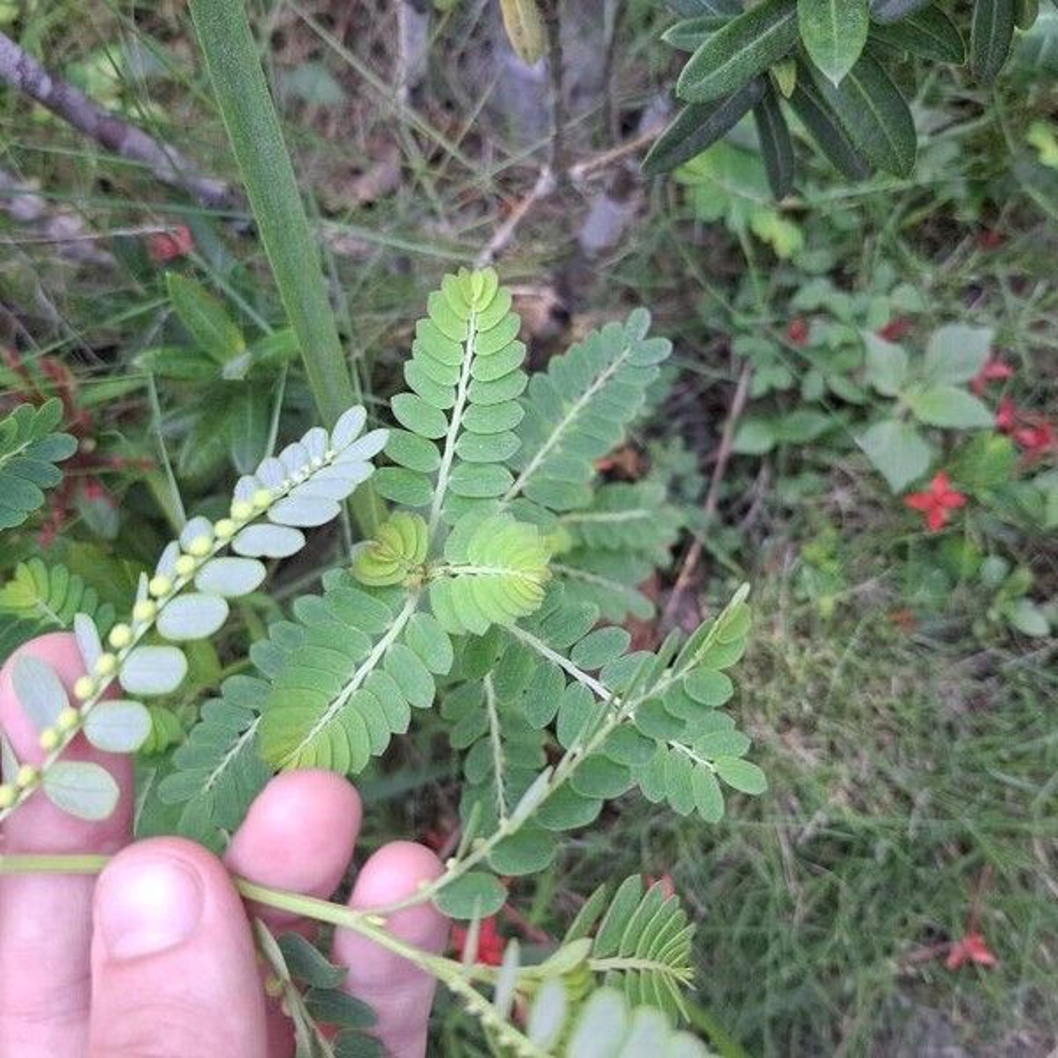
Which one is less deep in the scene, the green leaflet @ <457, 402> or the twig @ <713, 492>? green leaflet
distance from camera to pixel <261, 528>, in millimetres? 261
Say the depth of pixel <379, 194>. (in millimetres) 433
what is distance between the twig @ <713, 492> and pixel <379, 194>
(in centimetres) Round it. 11
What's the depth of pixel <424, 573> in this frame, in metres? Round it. 0.28
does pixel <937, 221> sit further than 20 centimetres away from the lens Yes
